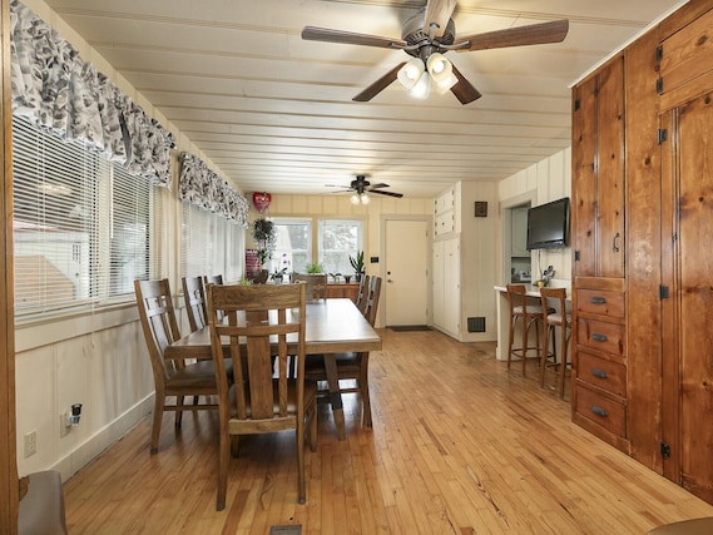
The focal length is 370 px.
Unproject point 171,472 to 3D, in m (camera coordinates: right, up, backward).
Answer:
(-0.98, -1.09, -2.00)

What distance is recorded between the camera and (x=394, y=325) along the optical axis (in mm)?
6643

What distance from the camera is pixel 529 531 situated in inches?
58.7

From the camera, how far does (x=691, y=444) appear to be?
67.9 inches

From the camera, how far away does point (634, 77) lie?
6.69 ft

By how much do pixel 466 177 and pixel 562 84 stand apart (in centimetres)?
256

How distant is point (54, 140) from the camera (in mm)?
1893

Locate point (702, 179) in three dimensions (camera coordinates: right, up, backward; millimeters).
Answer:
(1639, 414, -1671)

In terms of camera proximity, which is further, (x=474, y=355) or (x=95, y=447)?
(x=474, y=355)

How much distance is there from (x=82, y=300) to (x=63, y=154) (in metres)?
0.77

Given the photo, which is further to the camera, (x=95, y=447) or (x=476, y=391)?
(x=476, y=391)

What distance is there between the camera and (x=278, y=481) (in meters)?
1.90

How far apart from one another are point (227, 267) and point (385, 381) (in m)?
3.10

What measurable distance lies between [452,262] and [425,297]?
126 cm

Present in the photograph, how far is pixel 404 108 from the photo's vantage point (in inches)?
116

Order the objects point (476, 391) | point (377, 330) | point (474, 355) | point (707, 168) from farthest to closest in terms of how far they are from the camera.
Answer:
point (377, 330)
point (474, 355)
point (476, 391)
point (707, 168)

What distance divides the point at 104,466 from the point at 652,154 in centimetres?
343

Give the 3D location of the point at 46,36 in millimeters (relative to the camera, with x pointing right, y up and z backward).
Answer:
(-1359, 1015, -1685)

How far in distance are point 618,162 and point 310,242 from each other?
5049mm

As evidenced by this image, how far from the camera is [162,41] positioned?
2155 millimetres

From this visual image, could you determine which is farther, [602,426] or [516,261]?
[516,261]

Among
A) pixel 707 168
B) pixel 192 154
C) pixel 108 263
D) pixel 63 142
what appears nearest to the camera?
pixel 707 168

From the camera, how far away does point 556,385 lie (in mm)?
3351
